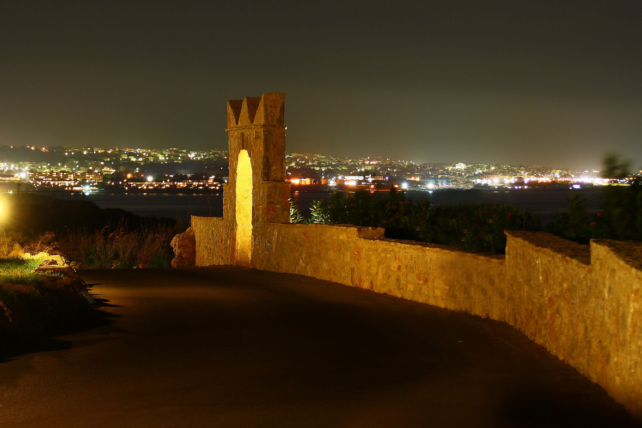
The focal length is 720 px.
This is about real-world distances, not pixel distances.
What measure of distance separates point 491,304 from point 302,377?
4000 mm

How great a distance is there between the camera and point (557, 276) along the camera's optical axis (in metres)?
7.42

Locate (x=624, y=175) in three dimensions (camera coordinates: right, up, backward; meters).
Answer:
(3.59, 0.46, -8.69)

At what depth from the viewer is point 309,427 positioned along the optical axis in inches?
206

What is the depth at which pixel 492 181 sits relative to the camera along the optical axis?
2705 centimetres

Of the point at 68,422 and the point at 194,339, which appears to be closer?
the point at 68,422

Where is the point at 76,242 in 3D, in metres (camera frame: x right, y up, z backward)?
(-9.47, -1.09, -27.61)

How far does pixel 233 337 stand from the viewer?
8.73 m

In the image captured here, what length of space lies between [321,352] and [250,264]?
1081cm

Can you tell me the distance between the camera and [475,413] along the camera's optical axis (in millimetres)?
5609

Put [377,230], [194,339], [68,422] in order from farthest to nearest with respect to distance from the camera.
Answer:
[377,230]
[194,339]
[68,422]

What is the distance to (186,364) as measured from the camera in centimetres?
724

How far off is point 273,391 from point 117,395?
1.31 m

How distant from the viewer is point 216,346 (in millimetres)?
8183

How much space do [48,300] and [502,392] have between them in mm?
5815

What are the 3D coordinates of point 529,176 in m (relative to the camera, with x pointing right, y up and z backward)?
(6.52, 1.18, -22.81)

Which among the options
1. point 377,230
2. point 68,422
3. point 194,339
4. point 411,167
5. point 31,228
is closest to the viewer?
point 68,422

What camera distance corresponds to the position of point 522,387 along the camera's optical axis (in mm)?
6426

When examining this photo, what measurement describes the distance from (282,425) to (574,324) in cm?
321

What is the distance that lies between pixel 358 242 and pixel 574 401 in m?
8.18

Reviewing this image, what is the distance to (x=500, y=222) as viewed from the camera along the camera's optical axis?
12234mm

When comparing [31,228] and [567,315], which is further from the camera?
[31,228]

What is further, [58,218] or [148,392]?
[58,218]
